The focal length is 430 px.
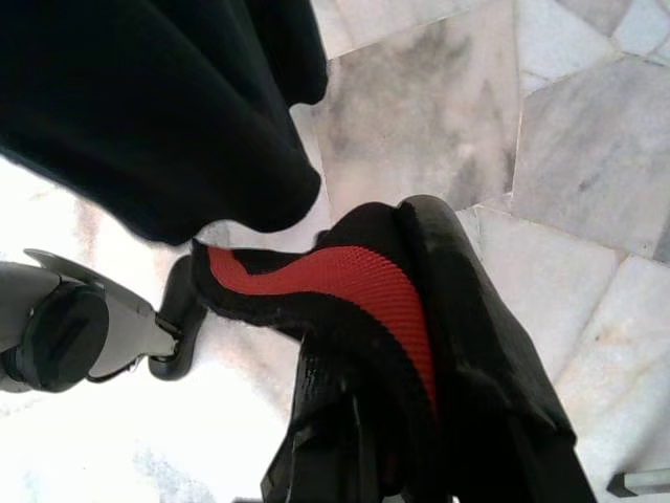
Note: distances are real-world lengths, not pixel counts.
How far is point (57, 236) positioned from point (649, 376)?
965 mm

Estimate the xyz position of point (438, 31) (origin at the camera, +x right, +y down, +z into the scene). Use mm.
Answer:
(168, -351, 697)

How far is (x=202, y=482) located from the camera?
650 mm

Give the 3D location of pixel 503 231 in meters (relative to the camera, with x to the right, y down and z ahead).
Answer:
(0.266, -0.023, 0.673)

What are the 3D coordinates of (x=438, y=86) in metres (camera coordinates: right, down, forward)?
(0.166, -0.258, 0.689)

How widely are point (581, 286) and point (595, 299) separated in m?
0.029

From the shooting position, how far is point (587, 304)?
2.192 ft

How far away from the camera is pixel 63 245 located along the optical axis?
2.229ft

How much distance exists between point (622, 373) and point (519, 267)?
229 mm

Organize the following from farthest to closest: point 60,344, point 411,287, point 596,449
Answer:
point 596,449, point 60,344, point 411,287

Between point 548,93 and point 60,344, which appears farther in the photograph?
point 548,93

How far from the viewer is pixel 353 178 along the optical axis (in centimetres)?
67.9

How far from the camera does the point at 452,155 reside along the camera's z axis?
681 millimetres

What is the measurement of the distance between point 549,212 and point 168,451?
706mm

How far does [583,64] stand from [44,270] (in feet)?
2.607

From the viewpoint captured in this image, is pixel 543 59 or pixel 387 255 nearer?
pixel 387 255

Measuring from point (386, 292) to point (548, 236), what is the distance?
2.272 ft

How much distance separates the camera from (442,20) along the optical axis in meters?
0.698

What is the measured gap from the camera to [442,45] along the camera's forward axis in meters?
0.695

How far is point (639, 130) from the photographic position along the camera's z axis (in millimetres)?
683

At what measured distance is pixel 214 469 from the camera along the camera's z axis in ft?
2.135

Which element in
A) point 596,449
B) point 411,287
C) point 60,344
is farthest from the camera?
point 596,449
